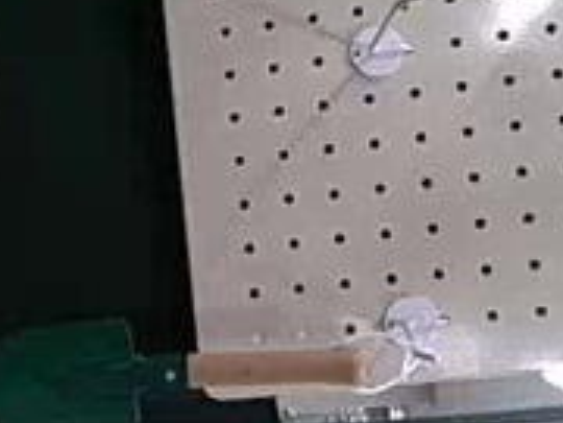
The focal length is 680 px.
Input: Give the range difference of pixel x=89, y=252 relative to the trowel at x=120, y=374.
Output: How much farther pixel x=89, y=252 is than the trowel at x=120, y=374 from the camera: 10.6 cm.
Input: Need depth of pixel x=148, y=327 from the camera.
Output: The range from the camera to pixel x=148, y=327 is 45.1 cm.
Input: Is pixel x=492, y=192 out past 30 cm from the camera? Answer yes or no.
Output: Yes.
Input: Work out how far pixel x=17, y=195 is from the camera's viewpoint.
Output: From where the picture was taken, pixel x=17, y=195 is about 46.2 cm away.
